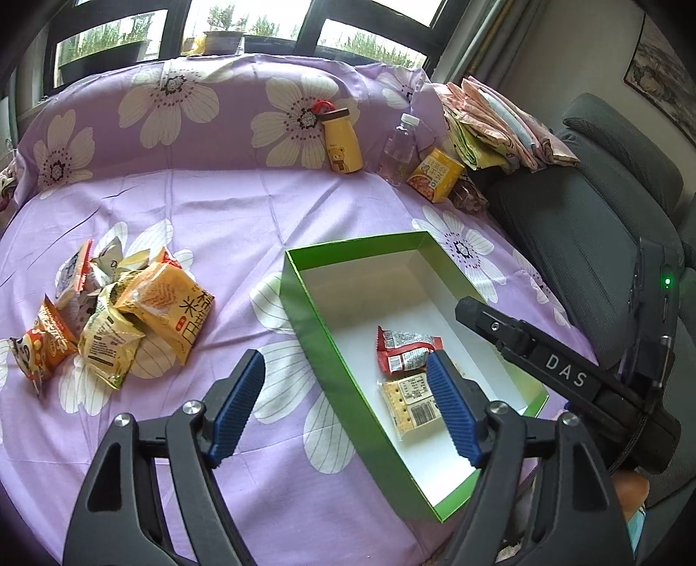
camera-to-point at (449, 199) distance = 657 millimeters
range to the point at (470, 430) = 67 millimeters
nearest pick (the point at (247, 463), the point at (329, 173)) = the point at (247, 463)
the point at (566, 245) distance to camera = 562 millimeters
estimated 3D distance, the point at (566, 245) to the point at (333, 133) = 678 millimeters
